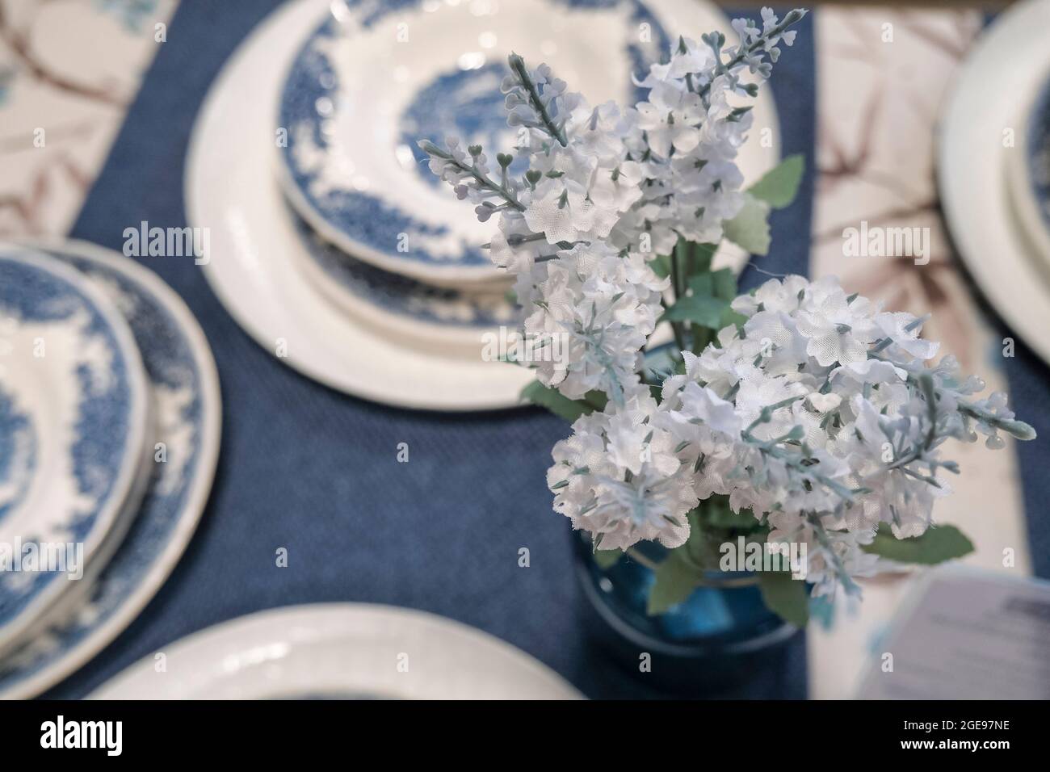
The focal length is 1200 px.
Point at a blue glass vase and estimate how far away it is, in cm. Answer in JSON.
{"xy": [686, 628], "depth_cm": 55.2}
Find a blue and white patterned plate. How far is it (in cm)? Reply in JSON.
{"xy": [403, 299], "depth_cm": 65.1}
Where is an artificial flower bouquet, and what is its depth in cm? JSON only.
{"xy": [732, 366], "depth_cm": 38.7}
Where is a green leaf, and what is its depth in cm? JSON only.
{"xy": [922, 545], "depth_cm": 45.6}
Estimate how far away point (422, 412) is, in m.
0.66
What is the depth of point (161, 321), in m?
0.66
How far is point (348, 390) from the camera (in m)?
0.65
